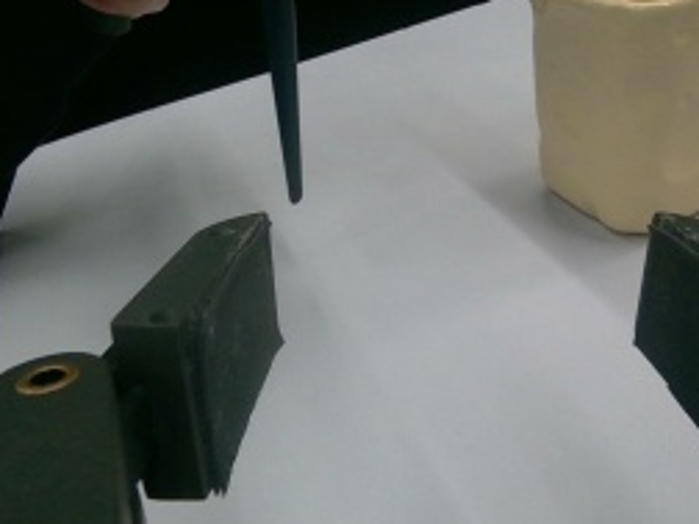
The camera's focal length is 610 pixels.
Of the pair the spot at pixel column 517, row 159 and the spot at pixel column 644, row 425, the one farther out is the spot at pixel column 517, row 159.
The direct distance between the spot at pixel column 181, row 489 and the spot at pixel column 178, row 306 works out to 25 millimeters.
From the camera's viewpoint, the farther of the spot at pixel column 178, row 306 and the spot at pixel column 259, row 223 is the spot at pixel column 259, row 223.
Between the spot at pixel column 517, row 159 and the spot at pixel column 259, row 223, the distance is 282 millimeters.
